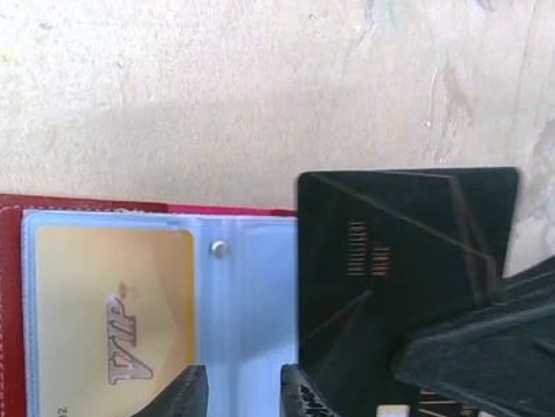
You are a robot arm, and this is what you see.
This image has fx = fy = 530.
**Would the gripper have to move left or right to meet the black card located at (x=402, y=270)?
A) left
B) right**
B

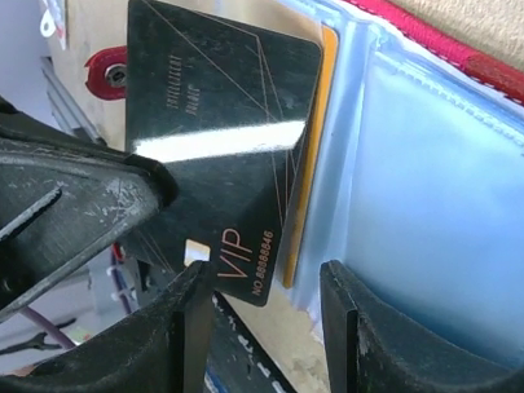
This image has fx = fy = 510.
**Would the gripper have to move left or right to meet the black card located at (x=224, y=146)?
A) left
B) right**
A

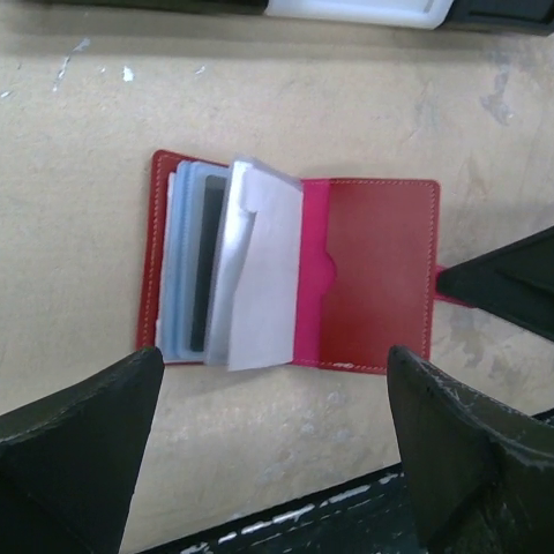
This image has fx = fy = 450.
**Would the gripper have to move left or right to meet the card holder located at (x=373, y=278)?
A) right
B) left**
A

